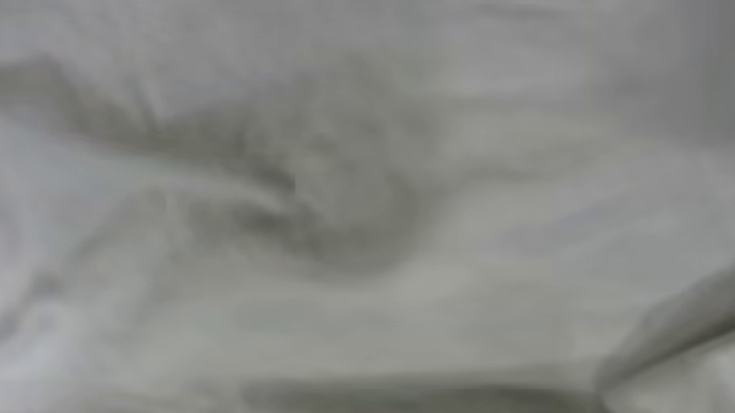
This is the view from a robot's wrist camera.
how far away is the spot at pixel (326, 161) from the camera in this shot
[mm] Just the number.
172

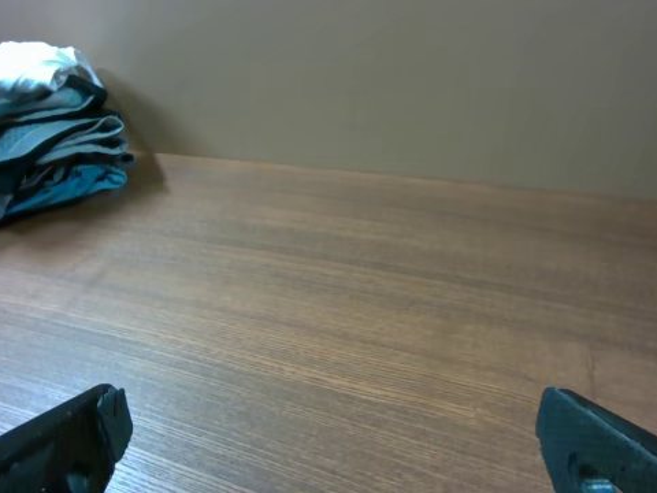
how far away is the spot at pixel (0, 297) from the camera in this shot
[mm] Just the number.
417

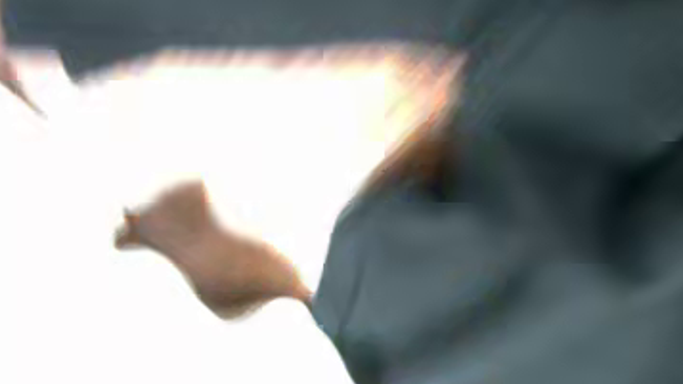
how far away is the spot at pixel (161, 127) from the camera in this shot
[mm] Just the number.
171

